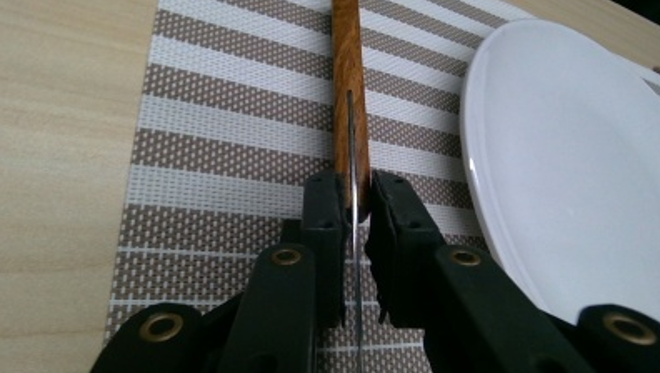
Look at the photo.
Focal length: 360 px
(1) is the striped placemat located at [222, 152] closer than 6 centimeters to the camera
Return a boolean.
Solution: false
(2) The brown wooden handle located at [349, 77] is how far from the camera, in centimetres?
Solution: Its depth is about 11.5 centimeters.
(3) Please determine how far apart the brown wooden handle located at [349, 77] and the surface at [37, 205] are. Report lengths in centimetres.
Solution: My estimate is 9.1 centimeters.
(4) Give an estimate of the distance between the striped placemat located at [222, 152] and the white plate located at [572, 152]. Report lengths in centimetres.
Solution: Estimated: 17.3 centimeters.
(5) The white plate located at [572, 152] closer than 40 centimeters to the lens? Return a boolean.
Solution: true
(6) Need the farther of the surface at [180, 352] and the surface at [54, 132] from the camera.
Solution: Farther: the surface at [54, 132]
